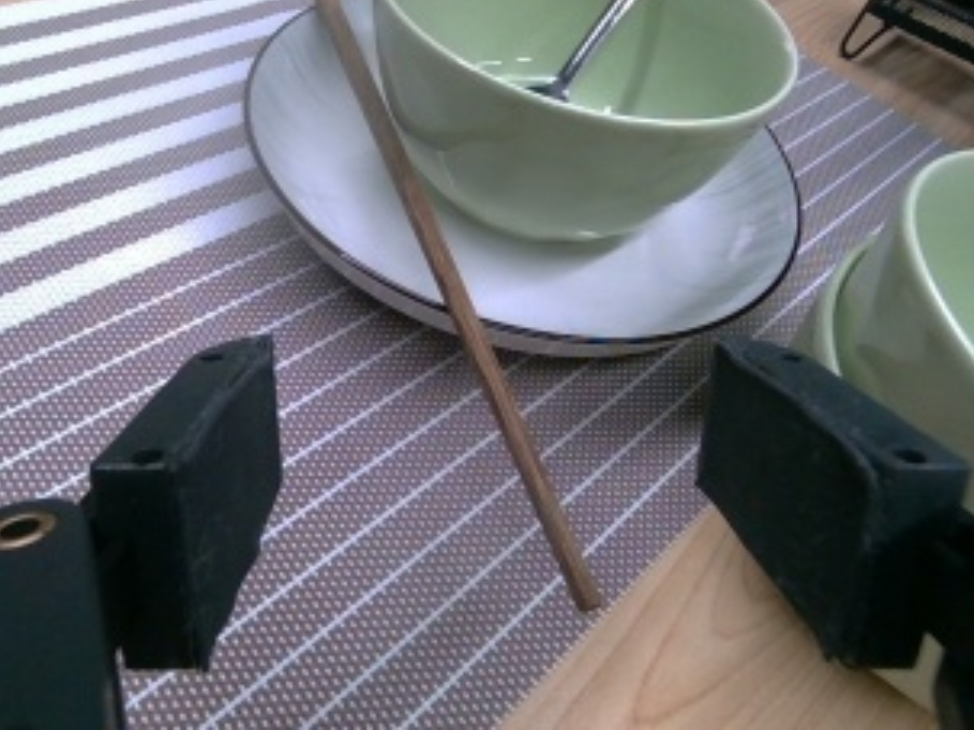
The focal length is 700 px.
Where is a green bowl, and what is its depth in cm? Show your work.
Location: (554, 168)
Opposite edges: (390, 99), (779, 99)
Apparent span = 779 − 390 = 389 px
Real span ≈ 10.5 cm
Depth = focal length × real span ÷ apparent span = 700 × 10.5 ÷ 389 = 18.9 cm
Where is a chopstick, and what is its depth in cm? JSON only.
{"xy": [583, 590], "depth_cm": 12.9}
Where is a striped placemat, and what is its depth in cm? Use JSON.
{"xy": [20, 236], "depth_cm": 20.4}
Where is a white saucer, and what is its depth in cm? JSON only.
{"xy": [577, 300], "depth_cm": 21.3}
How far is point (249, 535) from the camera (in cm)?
8.8
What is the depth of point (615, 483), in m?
0.187
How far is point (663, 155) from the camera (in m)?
0.170
